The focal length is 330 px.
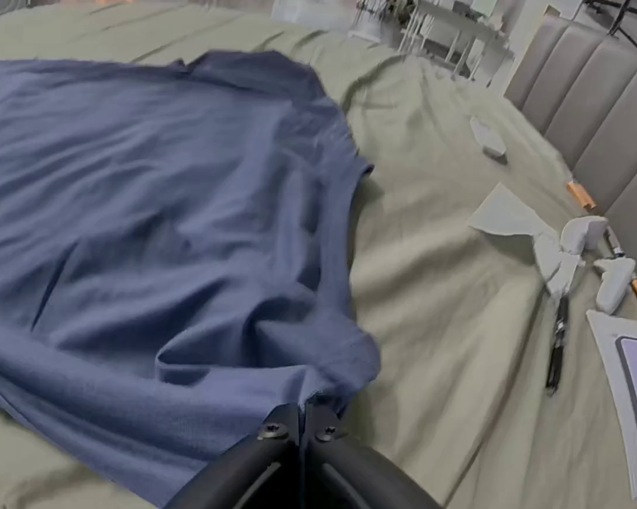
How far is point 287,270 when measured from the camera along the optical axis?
205 millimetres

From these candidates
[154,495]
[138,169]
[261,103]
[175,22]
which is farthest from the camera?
[175,22]

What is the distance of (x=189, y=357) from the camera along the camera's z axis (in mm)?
150

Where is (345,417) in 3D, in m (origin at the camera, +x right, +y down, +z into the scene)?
(0.015, 0.086, 0.162)

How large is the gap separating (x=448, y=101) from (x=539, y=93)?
1.257 feet

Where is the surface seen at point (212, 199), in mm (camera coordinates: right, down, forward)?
(-80, -42, 242)

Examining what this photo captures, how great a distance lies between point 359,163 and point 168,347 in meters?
0.232

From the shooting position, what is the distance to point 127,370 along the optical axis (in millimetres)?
146

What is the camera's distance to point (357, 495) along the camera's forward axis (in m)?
0.061

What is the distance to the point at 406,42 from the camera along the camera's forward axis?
424.0 cm

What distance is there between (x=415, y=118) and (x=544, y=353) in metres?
0.383

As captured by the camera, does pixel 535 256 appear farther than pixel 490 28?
No

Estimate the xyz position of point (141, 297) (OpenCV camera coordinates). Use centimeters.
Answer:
(-10.1, 2.4, 17.0)

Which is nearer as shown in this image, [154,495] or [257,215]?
[154,495]

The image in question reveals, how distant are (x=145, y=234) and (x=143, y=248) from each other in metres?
0.012

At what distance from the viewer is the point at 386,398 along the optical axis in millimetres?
177

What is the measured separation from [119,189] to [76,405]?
16.5 cm

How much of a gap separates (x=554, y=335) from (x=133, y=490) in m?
0.334

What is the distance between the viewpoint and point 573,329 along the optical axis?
26.6 cm

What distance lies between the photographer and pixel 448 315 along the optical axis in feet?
0.758

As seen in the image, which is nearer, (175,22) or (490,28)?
(175,22)

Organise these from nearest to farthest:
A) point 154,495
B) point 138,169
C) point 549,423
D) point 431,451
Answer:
point 154,495
point 431,451
point 549,423
point 138,169

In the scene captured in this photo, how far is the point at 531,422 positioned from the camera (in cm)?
18.7
